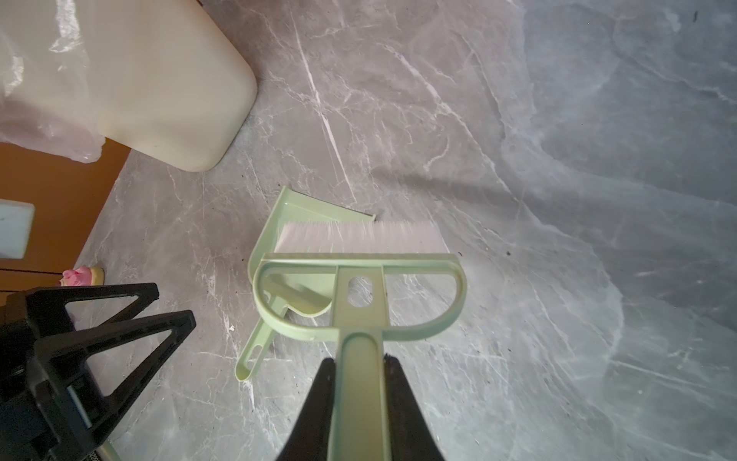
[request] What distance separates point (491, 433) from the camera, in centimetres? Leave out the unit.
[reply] 20
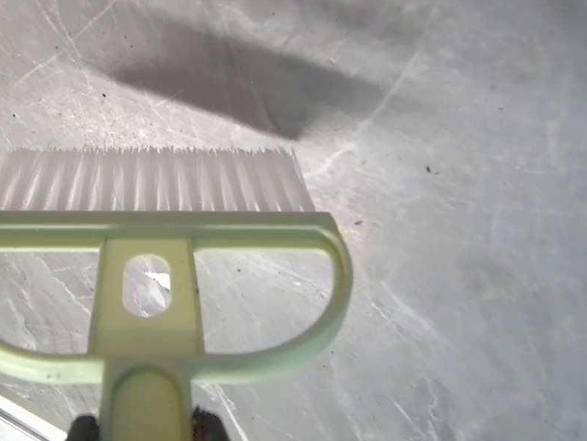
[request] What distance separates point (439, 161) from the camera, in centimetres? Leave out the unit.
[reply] 19
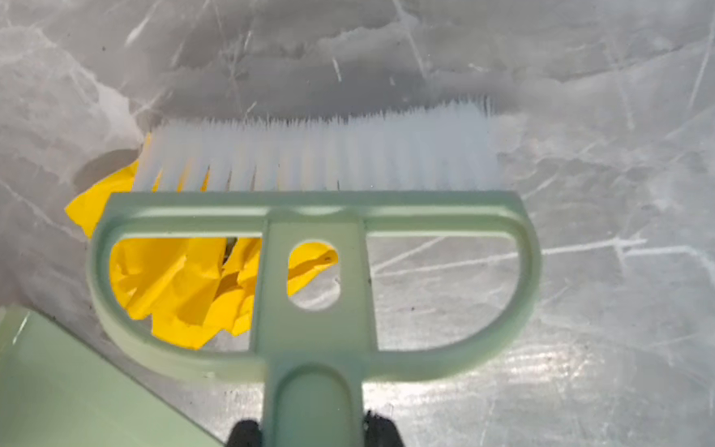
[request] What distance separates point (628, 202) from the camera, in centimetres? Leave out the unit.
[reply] 18
